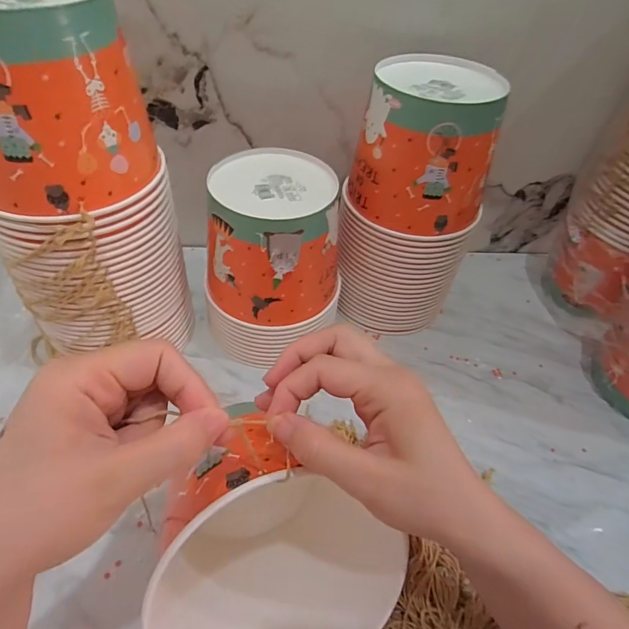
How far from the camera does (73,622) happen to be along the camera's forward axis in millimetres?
347

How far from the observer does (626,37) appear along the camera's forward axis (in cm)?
48.7

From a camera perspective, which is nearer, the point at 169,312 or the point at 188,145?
the point at 169,312

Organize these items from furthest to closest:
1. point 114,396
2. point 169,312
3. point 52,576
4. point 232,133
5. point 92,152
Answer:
1. point 232,133
2. point 169,312
3. point 52,576
4. point 92,152
5. point 114,396

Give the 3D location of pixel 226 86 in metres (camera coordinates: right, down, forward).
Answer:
(-0.102, -0.266, 0.500)

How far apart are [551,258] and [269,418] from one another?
1.908 feet

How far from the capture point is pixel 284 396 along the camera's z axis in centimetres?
23.6

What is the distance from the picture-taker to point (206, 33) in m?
0.459

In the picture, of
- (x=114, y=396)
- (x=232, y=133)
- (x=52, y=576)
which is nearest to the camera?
(x=114, y=396)

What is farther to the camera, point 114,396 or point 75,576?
point 75,576

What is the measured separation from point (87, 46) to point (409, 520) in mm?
354

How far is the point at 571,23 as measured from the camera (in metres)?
0.484

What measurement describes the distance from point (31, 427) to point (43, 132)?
222 millimetres

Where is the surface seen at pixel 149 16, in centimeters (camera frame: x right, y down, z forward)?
(-17.1, -30.8, 44.3)

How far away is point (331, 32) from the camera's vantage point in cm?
46.4

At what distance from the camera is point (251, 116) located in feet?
1.733

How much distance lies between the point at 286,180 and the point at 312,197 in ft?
0.140

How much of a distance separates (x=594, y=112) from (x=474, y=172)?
257mm

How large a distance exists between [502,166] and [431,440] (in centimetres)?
52.8

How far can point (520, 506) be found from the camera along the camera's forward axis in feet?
1.432

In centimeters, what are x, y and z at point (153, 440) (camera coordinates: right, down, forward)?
(-6.9, 5.4, 18.4)

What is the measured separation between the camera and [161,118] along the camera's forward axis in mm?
519
